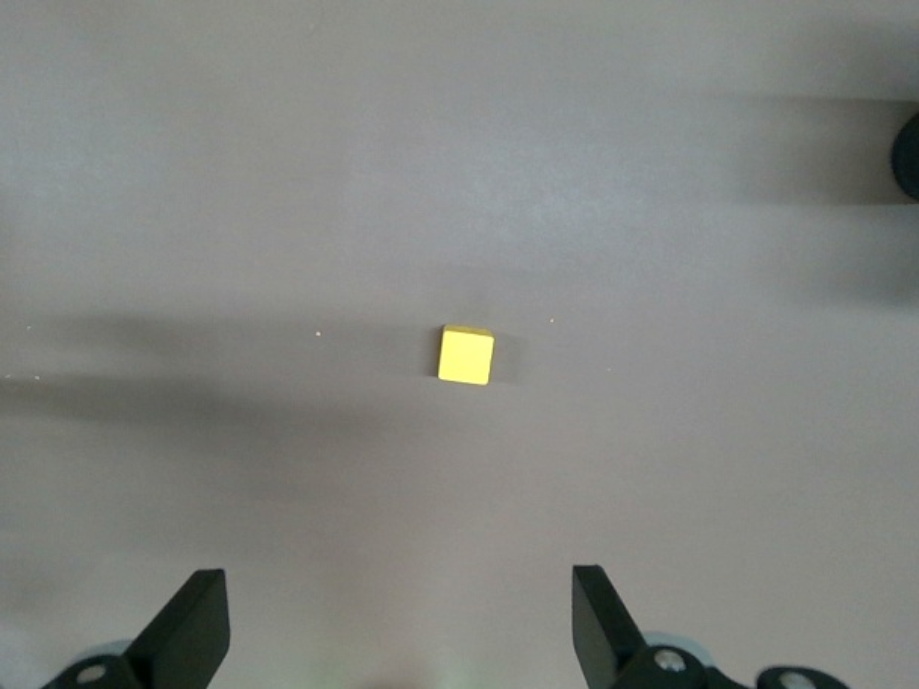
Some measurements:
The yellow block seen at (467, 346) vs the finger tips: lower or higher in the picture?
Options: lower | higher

higher

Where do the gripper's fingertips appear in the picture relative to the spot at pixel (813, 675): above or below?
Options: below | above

above

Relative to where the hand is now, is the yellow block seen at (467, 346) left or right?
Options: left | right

right

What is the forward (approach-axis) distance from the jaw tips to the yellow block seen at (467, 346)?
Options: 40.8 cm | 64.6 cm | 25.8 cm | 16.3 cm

40.8 cm

